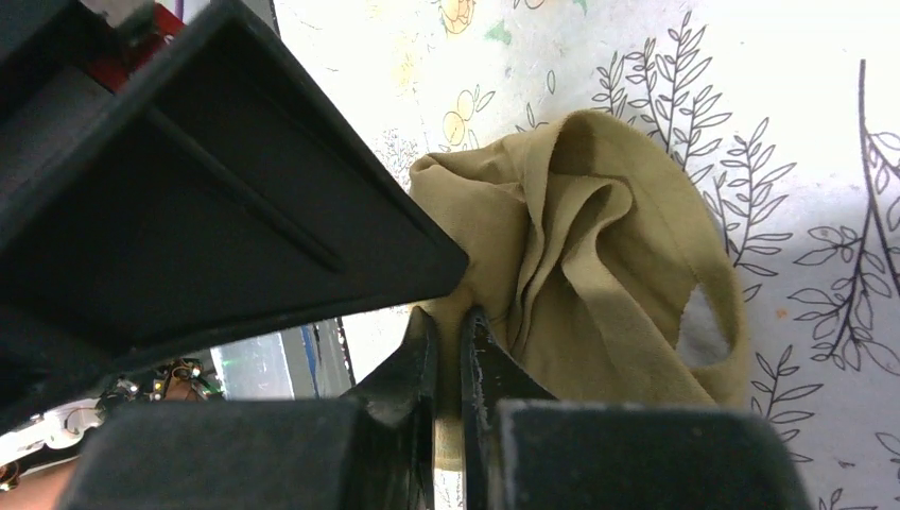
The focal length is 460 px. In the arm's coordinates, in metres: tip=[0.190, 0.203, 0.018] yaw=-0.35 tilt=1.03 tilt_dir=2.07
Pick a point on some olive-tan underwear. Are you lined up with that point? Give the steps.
Olive-tan underwear: at (594, 255)
Spot straight below the gripper: (491, 304)
Offset right in the picture ≈ 0.046 m
Offset up in the picture ≈ 0.029 m
Picture right, in the arm's axes = (cos(yaw), sin(yaw)) = (cos(-0.35), sin(-0.35)) = (0.939, -0.343)
Picture up, in the arm's axes = (-sin(yaw), cos(yaw)) = (0.343, 0.939)
Move = offset right * picture right + offset up * picture up = 0.046 * (0.939, -0.343) + 0.029 * (0.343, 0.939) = (0.053, 0.011) m
Goal = tip + move = (0.190, 0.203) + (0.053, 0.011) = (0.243, 0.214) m
Distance to move = sqrt(0.053^2 + 0.011^2) = 0.054 m
Lined up (within 0.02 m)? 0.054 >= 0.02, so no
